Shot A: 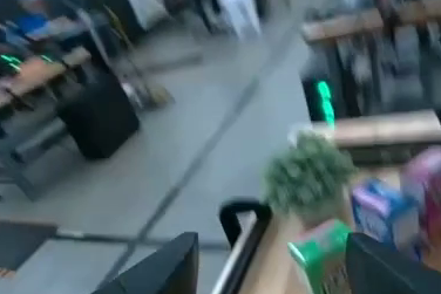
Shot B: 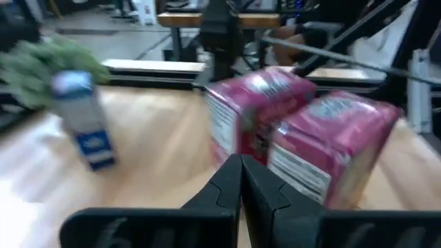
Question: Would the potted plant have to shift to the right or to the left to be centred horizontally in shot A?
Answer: Left.

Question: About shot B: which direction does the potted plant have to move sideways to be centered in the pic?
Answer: Right.

